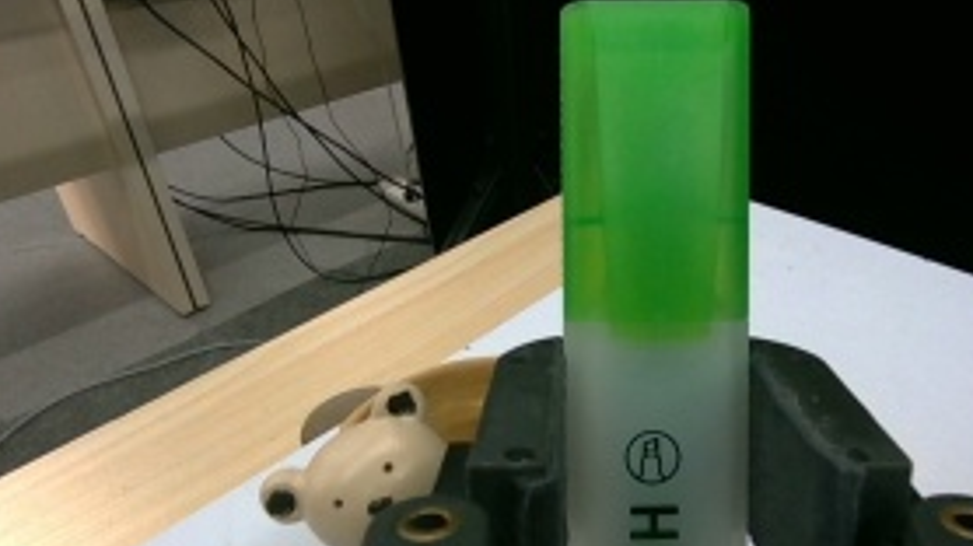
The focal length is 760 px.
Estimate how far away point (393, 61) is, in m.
1.831
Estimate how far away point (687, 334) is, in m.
0.089
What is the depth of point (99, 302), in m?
1.751
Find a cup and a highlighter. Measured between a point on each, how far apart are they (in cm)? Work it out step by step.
Cup: at (369, 470), depth ~ 14.1 cm
Highlighter: at (656, 365), depth ~ 8.9 cm
Offset in the image plane ~ 5.3 cm
Depth offset = 14.1 - 8.9 = 5.2 cm
Total distance = sqrt(offset in the image plane**2 + depth offset**2) = sqrt(5.3**2 + 5.2**2) = 7.4 cm
